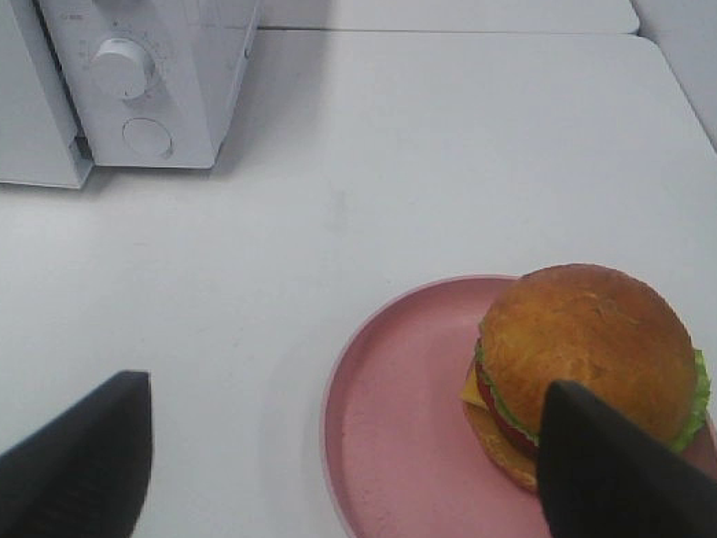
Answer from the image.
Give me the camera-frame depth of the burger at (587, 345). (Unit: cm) around 31.3 cm
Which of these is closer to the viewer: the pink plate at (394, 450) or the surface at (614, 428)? the surface at (614, 428)
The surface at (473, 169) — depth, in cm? around 55.3 cm
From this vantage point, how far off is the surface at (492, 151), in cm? around 56.9 cm
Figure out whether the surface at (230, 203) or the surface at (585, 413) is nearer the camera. the surface at (585, 413)
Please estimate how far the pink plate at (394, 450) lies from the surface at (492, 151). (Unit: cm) around 28.8 cm
